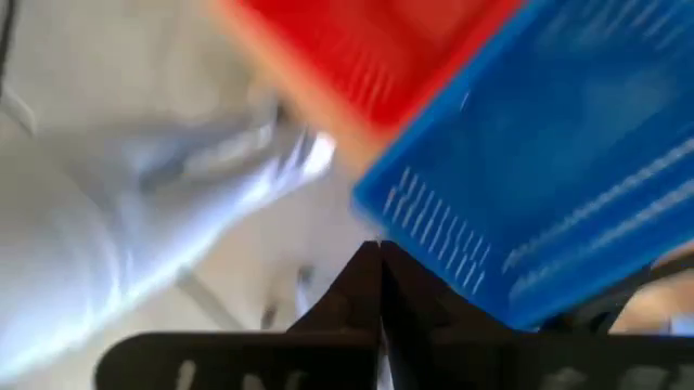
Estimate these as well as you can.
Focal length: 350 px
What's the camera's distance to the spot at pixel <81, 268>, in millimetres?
462 millimetres

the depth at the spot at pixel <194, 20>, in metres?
1.263 metres

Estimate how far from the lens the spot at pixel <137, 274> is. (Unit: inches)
22.0 inches

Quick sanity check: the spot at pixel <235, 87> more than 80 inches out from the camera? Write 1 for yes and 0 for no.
0

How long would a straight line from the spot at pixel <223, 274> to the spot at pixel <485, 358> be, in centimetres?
179.8 centimetres

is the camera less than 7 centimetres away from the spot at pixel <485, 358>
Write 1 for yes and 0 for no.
1

